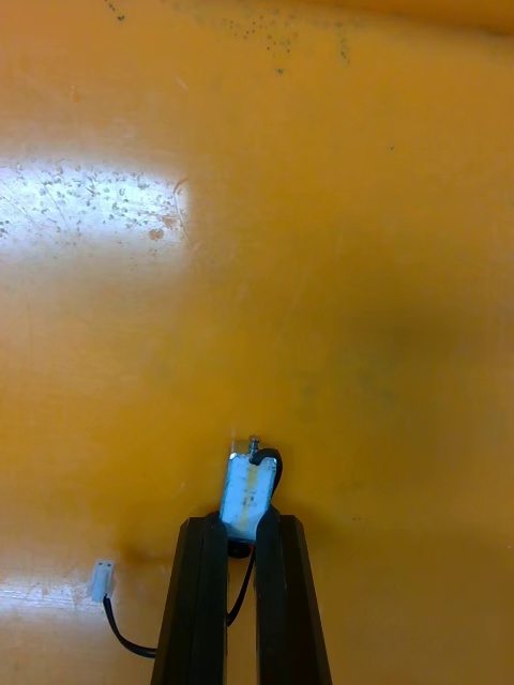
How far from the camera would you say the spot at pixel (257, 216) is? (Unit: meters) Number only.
0.099
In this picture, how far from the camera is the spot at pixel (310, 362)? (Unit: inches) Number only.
4.0
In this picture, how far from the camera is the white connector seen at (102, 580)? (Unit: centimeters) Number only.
10.3
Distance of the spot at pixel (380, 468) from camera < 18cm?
yes
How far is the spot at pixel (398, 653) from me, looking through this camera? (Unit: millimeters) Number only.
109
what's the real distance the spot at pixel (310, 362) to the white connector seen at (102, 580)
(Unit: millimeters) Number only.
75
